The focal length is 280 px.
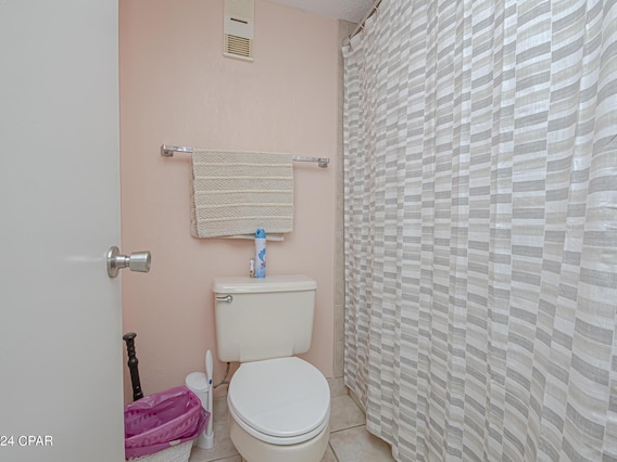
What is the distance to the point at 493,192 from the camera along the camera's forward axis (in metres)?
0.72

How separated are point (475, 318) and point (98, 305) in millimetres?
912

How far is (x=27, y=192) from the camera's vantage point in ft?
1.14

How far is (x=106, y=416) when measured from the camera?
0.56 meters

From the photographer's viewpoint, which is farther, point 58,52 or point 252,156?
point 252,156

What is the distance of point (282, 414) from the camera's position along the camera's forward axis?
86 centimetres

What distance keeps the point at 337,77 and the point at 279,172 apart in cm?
67

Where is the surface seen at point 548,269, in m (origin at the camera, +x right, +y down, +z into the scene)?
(0.53, 0.09, 0.59)

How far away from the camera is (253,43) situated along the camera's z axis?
143 cm

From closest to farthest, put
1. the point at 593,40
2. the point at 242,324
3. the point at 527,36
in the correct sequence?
the point at 593,40
the point at 527,36
the point at 242,324

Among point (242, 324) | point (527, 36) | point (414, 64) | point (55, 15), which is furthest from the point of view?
point (242, 324)

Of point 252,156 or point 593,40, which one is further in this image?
point 252,156

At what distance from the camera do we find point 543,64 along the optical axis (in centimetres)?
60

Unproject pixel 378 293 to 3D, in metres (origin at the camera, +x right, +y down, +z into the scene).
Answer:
(0.32, 0.28, 1.22)

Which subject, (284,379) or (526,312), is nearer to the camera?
(526,312)

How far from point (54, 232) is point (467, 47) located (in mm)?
1062

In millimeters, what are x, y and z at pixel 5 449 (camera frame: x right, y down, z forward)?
(-322, 234, 313)

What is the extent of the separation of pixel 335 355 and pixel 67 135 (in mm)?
1555

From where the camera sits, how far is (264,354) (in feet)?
4.11

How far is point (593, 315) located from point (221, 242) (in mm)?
1348

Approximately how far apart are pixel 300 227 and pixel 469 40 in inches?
41.5

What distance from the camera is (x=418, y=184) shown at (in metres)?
1.01

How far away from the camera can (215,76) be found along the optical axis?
4.55 feet
